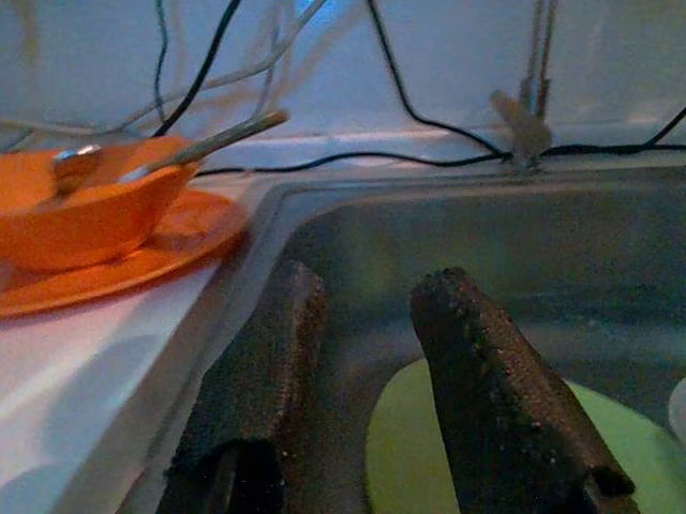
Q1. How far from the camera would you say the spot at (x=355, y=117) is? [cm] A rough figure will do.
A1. That's 48 centimetres.

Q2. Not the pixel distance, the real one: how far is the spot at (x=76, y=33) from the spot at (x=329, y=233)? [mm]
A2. Just about 336 millimetres.

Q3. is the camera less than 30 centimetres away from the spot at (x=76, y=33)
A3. No.

